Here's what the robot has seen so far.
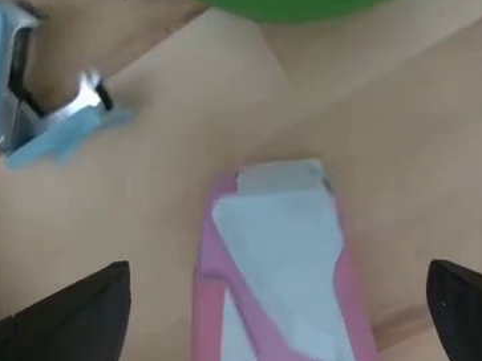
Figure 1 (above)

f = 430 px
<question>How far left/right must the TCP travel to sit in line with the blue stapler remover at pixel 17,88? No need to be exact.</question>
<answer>8 centimeters to the left.</answer>
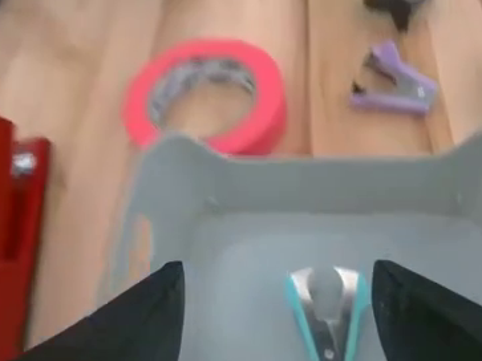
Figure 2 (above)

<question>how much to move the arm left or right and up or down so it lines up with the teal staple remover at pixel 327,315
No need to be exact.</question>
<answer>4 centimeters to the right / 9 centimeters down.</answer>
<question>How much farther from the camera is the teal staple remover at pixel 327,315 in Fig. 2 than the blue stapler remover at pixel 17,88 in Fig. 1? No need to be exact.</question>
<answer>10 centimeters.</answer>
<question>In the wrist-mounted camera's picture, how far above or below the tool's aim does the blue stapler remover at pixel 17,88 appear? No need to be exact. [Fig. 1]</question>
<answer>4 centimeters up.</answer>
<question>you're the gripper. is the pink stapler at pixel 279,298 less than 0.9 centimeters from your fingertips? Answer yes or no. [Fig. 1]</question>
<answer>No.</answer>
